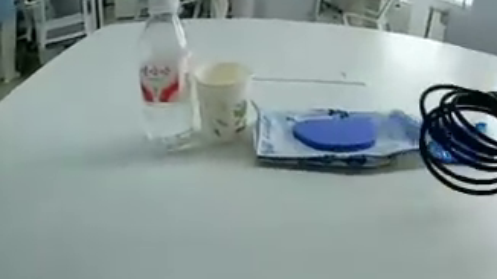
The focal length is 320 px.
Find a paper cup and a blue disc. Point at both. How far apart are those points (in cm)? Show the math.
Paper cup: pixel (214, 115), depth ≈ 34.4 cm
Blue disc: pixel (349, 133), depth ≈ 38.9 cm
Offset across the image ≈ 15.7 cm
Depth offset = 38.9 - 34.4 = 4.5 cm
Straight-line distance = √(offset across the image² + depth offset²) = √(15.7² + 4.5²) = 16.3 cm
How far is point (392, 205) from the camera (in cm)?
31.6
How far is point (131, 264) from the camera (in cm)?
22.6
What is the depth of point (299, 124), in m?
0.41
